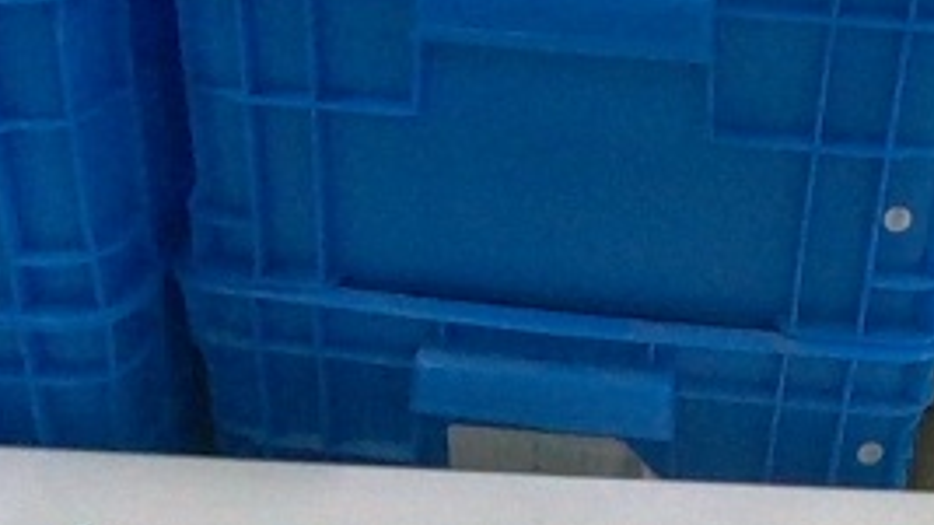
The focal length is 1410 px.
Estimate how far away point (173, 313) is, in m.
0.58
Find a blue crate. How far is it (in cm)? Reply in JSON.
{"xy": [334, 372], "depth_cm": 57.6}
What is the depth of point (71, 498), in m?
0.52
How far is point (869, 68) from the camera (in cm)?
50.2
